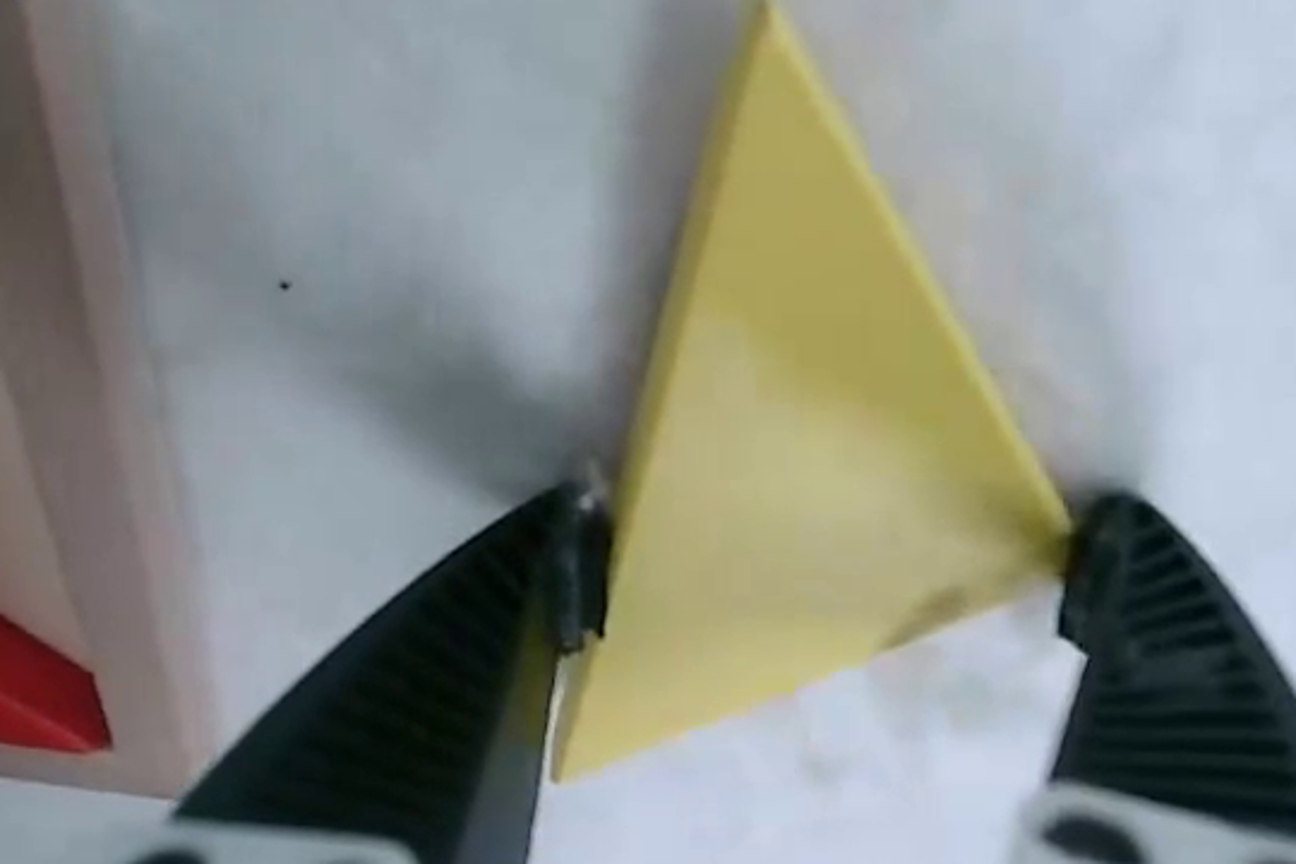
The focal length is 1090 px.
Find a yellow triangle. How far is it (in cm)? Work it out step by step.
Pixel: (836, 490)
Edges: (645, 382), (1048, 482)
Span in pixels = √((1048 − 645)² + (482 − 382)²) = 415 px
Physical span ≈ 4.3 cm
Depth = focal length × physical span ÷ span in pixels = 1090 × 4.3 ÷ 415 = 11.3 cm
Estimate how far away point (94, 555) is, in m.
0.131
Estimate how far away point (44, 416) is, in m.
0.120
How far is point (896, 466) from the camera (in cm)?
11.4
